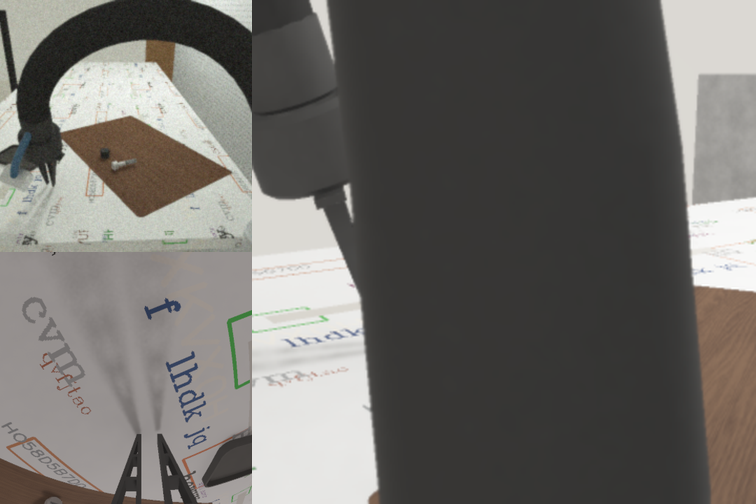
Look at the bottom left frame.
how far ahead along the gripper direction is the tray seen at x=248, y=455 4.6 cm
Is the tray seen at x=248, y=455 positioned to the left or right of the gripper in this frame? Right
